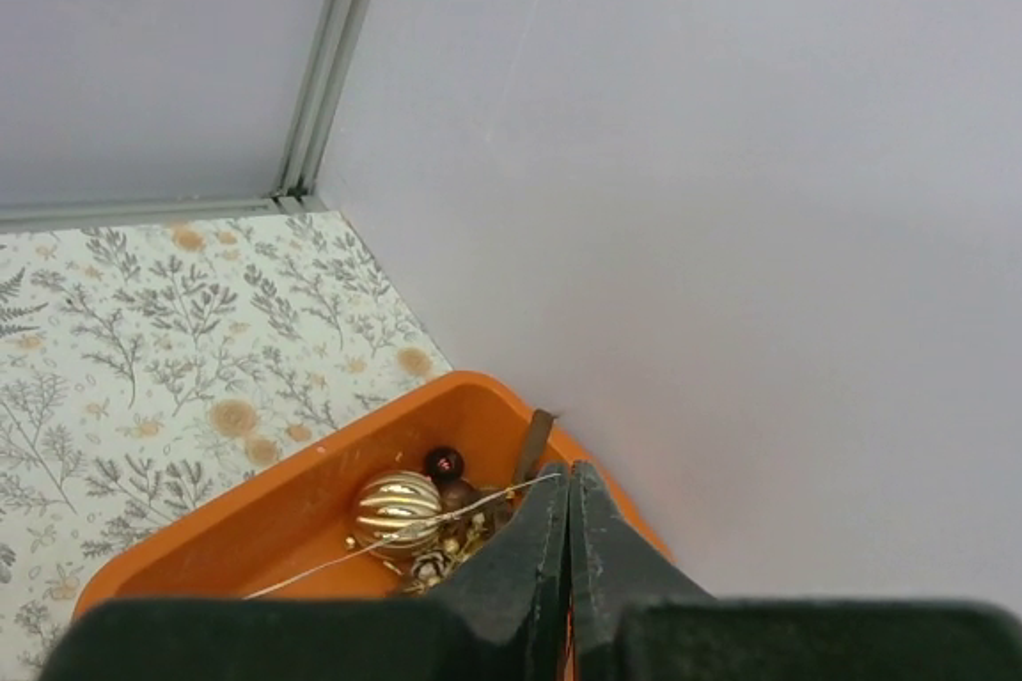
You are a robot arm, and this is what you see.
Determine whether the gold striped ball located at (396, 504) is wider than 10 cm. no
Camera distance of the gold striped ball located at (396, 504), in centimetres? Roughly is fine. 55 cm
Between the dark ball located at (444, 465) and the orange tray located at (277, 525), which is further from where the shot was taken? the dark ball
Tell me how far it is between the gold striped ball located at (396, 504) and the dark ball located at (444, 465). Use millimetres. 98 mm
